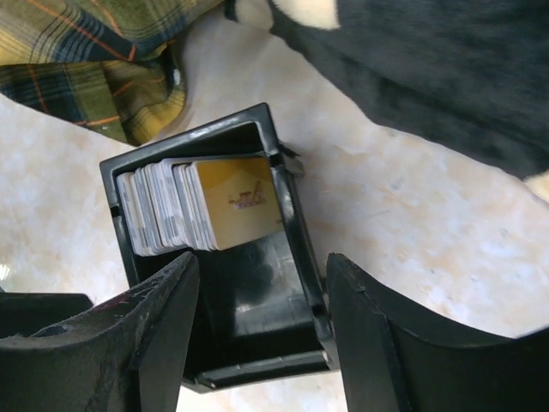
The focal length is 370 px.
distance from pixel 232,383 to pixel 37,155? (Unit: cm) Just about 27.4 cm.
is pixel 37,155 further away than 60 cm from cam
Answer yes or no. No
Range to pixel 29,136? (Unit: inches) The depth is 13.8 in.
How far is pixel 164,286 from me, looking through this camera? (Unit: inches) The camera is 4.1 in from pixel 164,286.
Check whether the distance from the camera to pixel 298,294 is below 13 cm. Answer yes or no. No
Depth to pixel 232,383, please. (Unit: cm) Depth: 26.6 cm.
